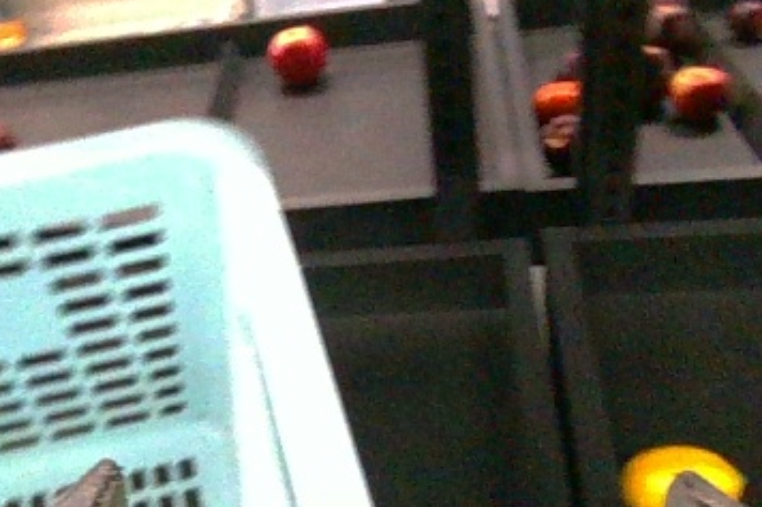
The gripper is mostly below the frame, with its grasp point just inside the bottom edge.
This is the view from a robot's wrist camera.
**Question:** From the jaws, how far left or right is the basket at [285, 426], in inches? Leave out the unit. Use signs: + is right.
**Answer:** -0.8

**Question:** How far does the hand need to go straight ahead to be even with the basket at [285, 426], in inches? Leave out the unit.
**Answer:** 5.4

